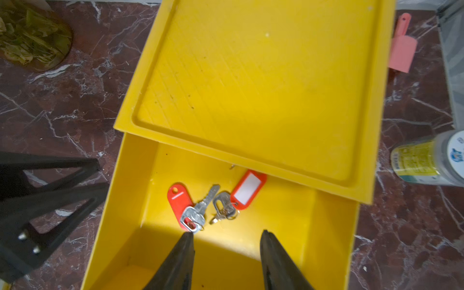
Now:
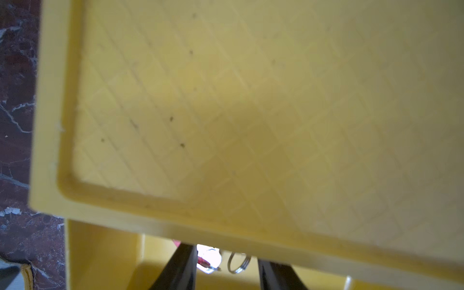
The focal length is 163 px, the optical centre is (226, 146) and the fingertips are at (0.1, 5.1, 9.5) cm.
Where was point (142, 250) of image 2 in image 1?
[145, 213]
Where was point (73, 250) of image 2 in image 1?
[120, 167]
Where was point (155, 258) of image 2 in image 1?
[153, 222]
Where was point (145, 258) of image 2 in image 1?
[145, 221]
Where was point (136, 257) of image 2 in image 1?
[139, 219]
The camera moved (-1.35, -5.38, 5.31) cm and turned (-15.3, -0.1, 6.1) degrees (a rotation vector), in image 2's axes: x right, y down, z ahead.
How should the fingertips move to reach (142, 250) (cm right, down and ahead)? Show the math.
Match in image 1: (145, 213)
Lens distortion: small
Corrected for the turn = (145, 213) rotated by (15.3, 0.1, -6.1) degrees = (156, 174)
Parallax in y = 174 − 250 = -76 px
Pixels from centre = 174 − 146 = 28 px
Depth = (focal length × move down − pixels from centre × move ahead) / parallax = (163 × (-5.38) − 28 × 5.31) / (-76) = (-876.94 − 148.68) / (-76) = -1025.62 / (-76) = 13.5 cm
Right of the camera ≈ -6.9 cm
Down from the camera ≈ 8.1 cm
Offset = (right, down, depth) − fingertips = (-6.9, 8.1, 13.5) − (0.1, 5.1, 9.5) = (-7.0, 3.0, 4.0) cm
Would closing now pinch that exact spot? no
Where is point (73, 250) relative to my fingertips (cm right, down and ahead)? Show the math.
Match in image 1: (120, 167)
Lens distortion: small
Corrected for the turn = (120, 167) rotated by (15.3, 0.1, -6.1) degrees = (122, 134)
Parallax in y = 134 − 250 = -116 px
Pixels from centre = 134 − 146 = -12 px
Depth = (focal length × move down − pixels from centre × move ahead) / parallax = (163 × (-5.38) − (-12) × 5.31) / (-116) = (-876.94 − (-63.72)) / (-116) = -813.22 / (-116) = 7.0 cm
Right of the camera ≈ -6.6 cm
Down from the camera ≈ 4.2 cm
Offset = (right, down, depth) − fingertips = (-6.6, 4.2, 7.0) − (0.1, 5.1, 9.5) = (-6.7, -0.9, -2.5) cm
Would closing now pinch that exact spot? no
